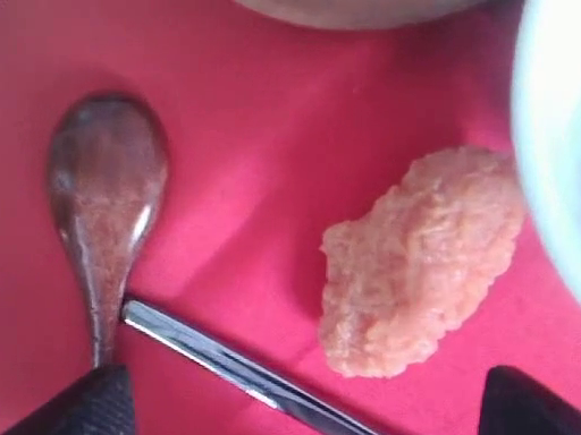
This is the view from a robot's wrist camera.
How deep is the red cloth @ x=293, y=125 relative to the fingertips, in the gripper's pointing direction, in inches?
about 2.5 in
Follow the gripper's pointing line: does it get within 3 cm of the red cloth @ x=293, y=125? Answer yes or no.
no
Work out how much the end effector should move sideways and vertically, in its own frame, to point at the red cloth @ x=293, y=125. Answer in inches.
0.2 in left, 2.0 in up
